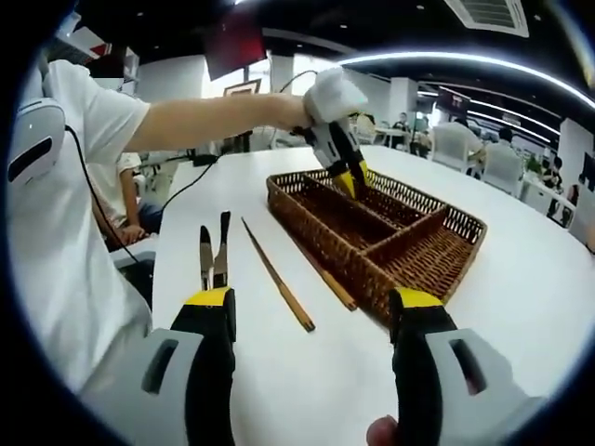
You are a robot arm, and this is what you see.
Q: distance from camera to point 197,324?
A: roughly 2.6 inches
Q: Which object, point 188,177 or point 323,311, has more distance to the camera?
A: point 188,177
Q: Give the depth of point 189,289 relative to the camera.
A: roughly 7.1 inches
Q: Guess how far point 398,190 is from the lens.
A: roughly 15.5 inches
